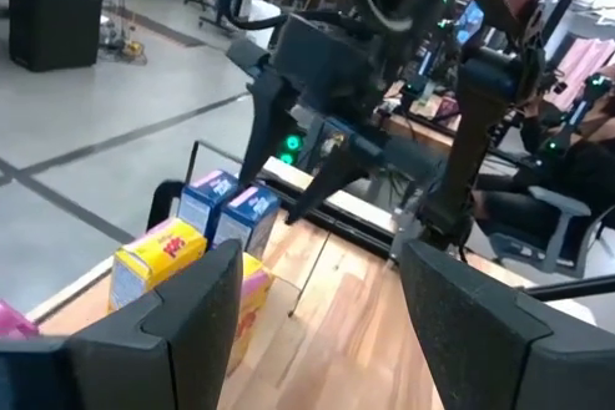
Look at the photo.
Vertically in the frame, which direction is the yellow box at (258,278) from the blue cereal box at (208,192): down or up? Down
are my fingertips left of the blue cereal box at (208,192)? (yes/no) No
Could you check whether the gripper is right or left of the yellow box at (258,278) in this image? Right
